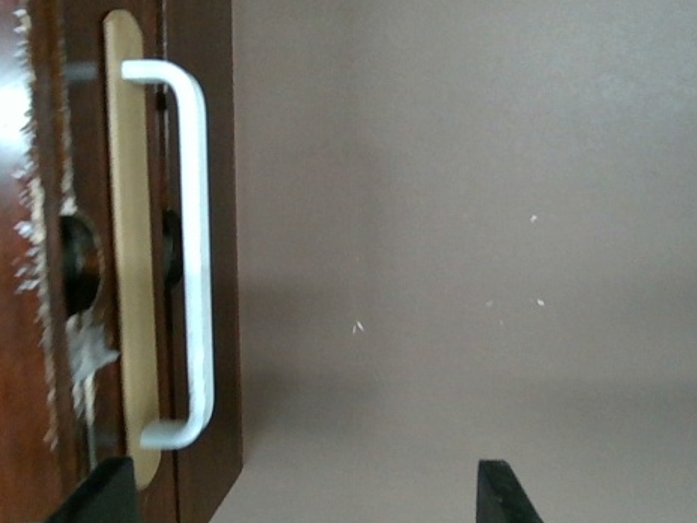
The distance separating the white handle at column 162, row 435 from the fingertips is 11.2 cm.
